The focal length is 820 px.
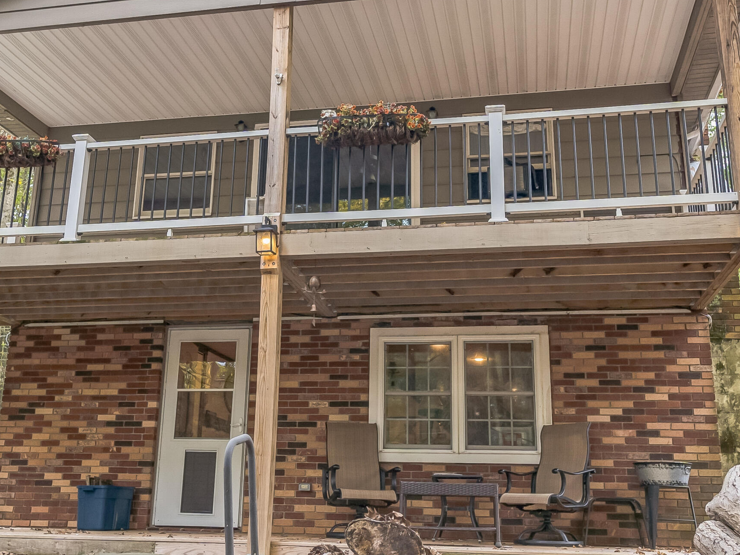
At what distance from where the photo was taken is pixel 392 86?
8237 millimetres

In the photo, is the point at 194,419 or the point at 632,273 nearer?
the point at 632,273

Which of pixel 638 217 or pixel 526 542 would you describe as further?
pixel 526 542

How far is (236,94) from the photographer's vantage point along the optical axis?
846 cm

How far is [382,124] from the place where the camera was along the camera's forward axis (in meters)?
5.98

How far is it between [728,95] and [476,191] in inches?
113

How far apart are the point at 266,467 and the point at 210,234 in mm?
2211

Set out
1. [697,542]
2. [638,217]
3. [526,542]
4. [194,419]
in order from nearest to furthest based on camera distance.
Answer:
[697,542] < [638,217] < [526,542] < [194,419]

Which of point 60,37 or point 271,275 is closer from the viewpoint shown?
point 271,275

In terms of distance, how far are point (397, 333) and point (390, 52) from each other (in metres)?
2.66

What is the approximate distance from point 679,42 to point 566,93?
48.4 inches

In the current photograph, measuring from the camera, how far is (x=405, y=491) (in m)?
6.17

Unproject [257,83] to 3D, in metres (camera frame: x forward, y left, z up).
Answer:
(8.19, 1.15, 1.98)

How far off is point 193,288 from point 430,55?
3101 millimetres

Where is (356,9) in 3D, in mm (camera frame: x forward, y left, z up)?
(6815, 118, 2277)

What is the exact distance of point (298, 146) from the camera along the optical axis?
8.14m

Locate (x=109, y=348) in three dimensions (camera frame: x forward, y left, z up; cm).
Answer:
(839, 270, -74)

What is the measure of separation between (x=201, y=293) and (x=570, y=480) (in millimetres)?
3585

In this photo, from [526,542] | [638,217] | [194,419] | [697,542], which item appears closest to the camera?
[697,542]

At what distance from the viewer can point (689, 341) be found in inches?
292

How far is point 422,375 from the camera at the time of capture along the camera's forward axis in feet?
25.6

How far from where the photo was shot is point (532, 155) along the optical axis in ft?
26.7

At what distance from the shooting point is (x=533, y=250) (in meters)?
5.87
